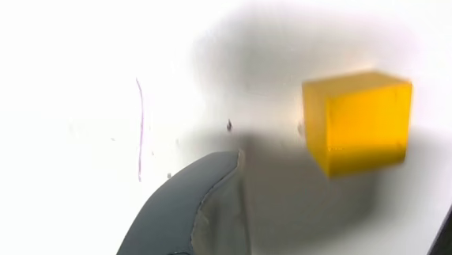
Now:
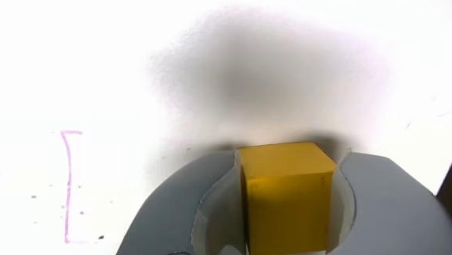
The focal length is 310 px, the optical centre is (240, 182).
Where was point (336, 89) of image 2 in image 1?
[383, 22]
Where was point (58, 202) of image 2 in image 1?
[132, 143]
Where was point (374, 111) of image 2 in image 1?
[422, 42]
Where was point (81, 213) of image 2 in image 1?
[152, 154]
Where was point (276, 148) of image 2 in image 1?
[327, 82]
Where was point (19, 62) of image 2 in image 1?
[100, 14]
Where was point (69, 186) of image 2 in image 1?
[141, 127]
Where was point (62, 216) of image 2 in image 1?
[136, 156]
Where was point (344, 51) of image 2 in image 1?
out of view
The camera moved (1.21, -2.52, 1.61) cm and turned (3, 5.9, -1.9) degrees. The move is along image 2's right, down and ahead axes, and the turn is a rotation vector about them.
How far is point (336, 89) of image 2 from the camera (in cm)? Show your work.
In image 1: (383, 22)
Lens distortion: small
Without the rotation = (383, 22) rotated by (-3, -5.9, 1.9) degrees = (348, 52)
Parallax in y = 52 - 89 = -37 px
Pixels from centre = 52 - 182 = -130 px
Depth = (focal length * move down - pixels from centre * move ahead) / parallax = (310 * (-2.52) - (-130) * 1.61) / (-37) = (-781.2 - (-209.3)) / (-37) = -571.9 / (-37) = 15.5 cm
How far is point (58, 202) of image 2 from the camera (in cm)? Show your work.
In image 1: (132, 143)
Lens distortion: small
Without the rotation = (132, 143) rotated by (-3, -5.9, 1.9) degrees = (97, 154)
Parallax in y = 154 - 202 = -48 px
Pixels from centre = 154 - 182 = -28 px
Depth = (focal length * move down - pixels from centre * move ahead) / parallax = (310 * (-2.52) - (-28) * 1.61) / (-48) = (-781.2 - (-45.08)) / (-48) = -736.12 / (-48) = 15.3 cm
